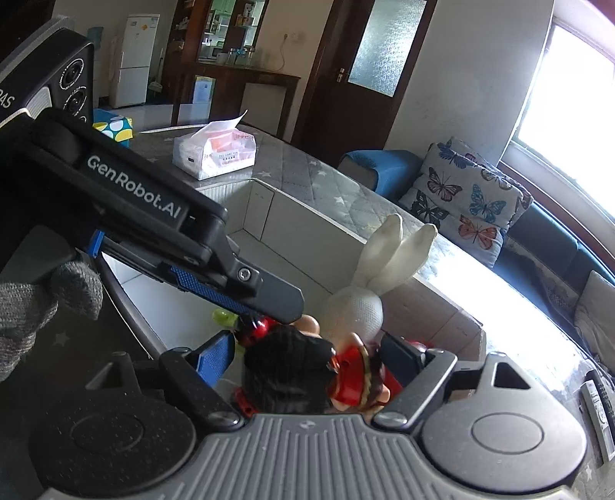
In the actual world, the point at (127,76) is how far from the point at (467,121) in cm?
around 395 cm
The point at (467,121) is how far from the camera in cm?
around 145 cm
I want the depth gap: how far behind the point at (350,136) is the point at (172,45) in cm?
around 89 cm
